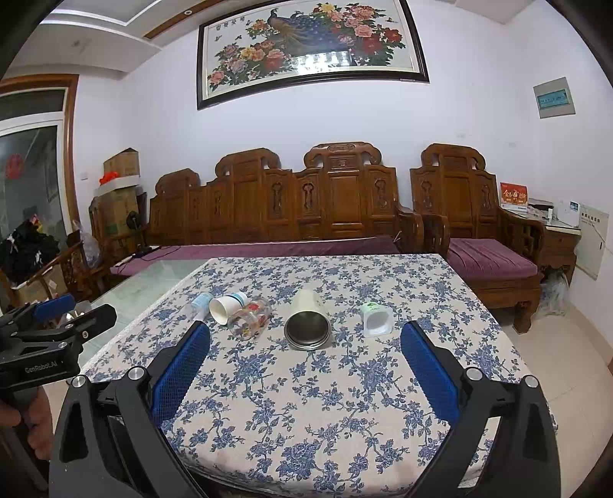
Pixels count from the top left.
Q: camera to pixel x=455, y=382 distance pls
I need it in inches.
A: Pixel x=455, y=382 lies at roughly 2.5 in from the camera.
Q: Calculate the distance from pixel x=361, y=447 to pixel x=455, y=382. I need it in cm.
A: The 3D distance between pixel x=361, y=447 and pixel x=455, y=382 comes to 27.5 cm.
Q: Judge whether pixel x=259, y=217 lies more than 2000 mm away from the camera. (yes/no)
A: No.
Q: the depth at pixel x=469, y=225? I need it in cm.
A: Looking through the camera, pixel x=469, y=225 is about 133.2 cm away.
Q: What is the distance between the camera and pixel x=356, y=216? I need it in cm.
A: Pixel x=356, y=216 appears at a camera distance of 151.4 cm.
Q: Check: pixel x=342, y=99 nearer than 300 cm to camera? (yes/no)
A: Yes.
